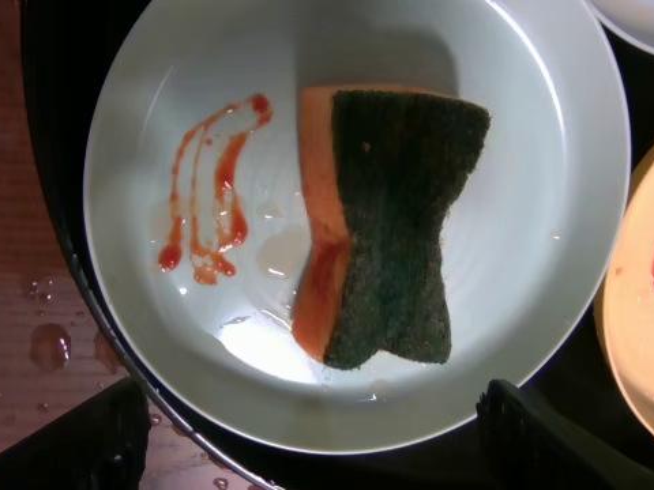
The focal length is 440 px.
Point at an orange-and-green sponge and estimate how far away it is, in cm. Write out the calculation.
Position in the image: (386, 225)
Edge pixels: (386, 352), (395, 86)
Size in the image = √((395 - 386)² + (352 - 86)²) = 266 px
Actual size ≈ 8.4 cm
Distance from the camera = focal length · actual size / size in the image = 440 · 8.4 / 266 = 13.9 cm
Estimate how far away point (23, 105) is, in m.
0.139
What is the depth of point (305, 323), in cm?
16.0
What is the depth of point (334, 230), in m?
0.143
